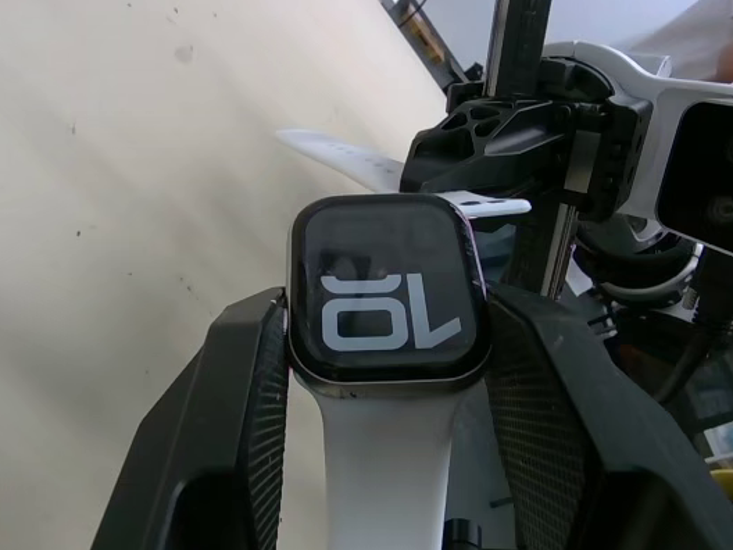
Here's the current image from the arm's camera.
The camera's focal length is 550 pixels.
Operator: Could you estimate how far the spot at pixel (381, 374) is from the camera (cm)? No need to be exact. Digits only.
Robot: 9
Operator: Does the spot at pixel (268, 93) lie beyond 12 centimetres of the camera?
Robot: Yes.
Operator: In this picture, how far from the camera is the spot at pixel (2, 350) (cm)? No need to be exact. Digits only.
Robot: 13
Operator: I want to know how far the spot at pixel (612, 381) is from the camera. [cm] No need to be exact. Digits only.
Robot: 7
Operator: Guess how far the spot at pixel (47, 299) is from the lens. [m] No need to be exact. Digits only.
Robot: 0.15
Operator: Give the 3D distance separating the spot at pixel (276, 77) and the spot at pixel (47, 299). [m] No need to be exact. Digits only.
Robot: 0.21
